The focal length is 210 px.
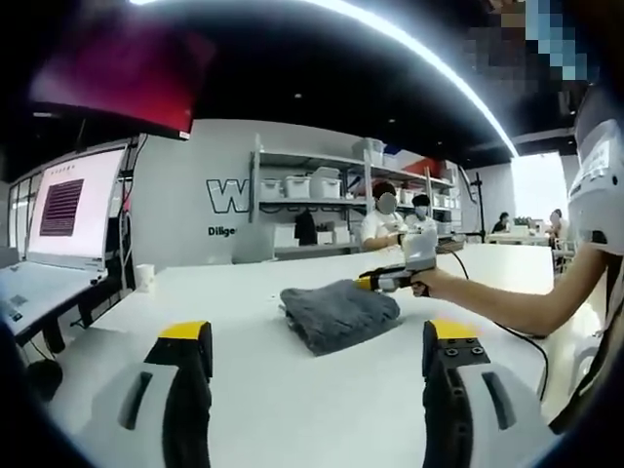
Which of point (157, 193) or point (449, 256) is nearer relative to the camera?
point (449, 256)

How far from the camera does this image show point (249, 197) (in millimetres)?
2695

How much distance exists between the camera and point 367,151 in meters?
2.737

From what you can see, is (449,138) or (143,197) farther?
(449,138)

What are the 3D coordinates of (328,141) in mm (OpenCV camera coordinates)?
(213, -1555, 3232)

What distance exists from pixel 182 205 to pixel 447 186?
5048 mm

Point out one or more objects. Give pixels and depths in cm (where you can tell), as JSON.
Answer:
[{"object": "folded grey towel", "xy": [339, 312], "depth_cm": 34.0}, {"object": "lit screen", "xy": [73, 205]}, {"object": "white table", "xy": [292, 409], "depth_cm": 16.1}, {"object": "white cup", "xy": [144, 276], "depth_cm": 49.0}, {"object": "cable", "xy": [507, 330]}]

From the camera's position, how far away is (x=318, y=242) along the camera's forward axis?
2.726 metres

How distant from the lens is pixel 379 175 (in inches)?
125.33

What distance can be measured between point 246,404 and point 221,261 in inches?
105.15

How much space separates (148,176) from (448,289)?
3253 millimetres

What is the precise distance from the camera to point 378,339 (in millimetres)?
306

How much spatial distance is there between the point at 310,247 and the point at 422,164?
341.8 centimetres

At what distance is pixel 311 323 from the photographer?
313 millimetres

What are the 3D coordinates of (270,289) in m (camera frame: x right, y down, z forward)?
(-0.143, 0.175, 0.631)

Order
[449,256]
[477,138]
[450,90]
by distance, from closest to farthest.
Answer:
[449,256] < [450,90] < [477,138]

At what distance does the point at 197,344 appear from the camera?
0.082 m

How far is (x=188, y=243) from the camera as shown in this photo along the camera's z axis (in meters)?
2.370
